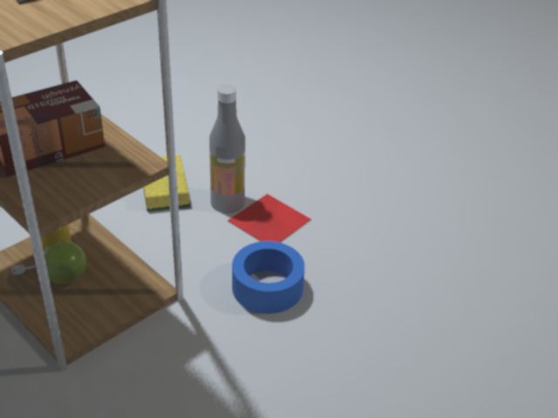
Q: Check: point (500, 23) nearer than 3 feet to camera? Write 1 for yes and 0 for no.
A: 0
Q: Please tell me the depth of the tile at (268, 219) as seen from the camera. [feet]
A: 4.5 feet
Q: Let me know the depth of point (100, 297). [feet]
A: 4.0 feet
